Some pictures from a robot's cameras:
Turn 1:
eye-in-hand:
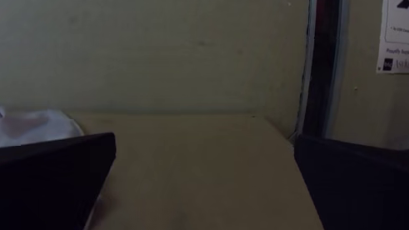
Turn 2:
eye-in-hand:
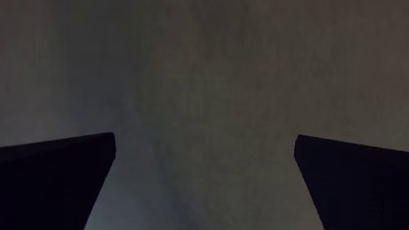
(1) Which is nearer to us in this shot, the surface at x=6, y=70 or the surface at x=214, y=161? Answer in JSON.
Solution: {"estimate": "surface at x=214, y=161"}
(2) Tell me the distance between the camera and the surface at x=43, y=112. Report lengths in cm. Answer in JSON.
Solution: {"estimate_cm": 24.6}
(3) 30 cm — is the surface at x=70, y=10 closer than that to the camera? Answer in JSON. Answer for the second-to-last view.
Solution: {"estimate": false}
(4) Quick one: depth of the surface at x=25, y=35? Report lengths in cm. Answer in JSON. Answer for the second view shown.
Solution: {"estimate_cm": 24.9}
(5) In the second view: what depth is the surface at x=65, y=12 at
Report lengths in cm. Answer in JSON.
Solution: {"estimate_cm": 24.0}
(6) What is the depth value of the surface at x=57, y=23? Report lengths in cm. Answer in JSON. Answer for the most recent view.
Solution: {"estimate_cm": 24.2}
